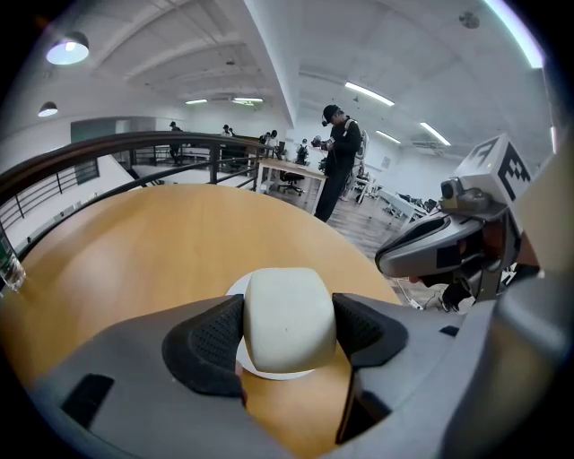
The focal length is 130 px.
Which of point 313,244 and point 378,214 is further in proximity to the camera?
point 378,214

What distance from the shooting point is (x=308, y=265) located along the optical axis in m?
0.262

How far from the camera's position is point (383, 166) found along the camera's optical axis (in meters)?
5.454

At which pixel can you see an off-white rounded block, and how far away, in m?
(290,320), 0.066 m

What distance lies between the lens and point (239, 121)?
194.80 inches

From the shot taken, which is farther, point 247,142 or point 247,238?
point 247,142

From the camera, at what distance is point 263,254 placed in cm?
26.1

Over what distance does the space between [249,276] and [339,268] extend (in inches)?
7.30

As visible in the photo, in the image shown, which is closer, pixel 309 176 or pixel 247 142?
pixel 247 142

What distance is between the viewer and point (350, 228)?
2522 millimetres

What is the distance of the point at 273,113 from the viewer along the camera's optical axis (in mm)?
4749

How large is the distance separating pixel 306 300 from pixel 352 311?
0.027 metres

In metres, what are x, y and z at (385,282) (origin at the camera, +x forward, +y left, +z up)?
(0.263, -0.225, -0.126)

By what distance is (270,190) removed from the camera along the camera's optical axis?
3.235 metres

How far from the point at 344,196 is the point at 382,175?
3.606 metres

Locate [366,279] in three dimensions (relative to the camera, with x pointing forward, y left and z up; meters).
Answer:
(0.262, -0.170, -0.111)

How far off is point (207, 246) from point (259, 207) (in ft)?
0.772

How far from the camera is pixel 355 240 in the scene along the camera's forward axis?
7.047ft
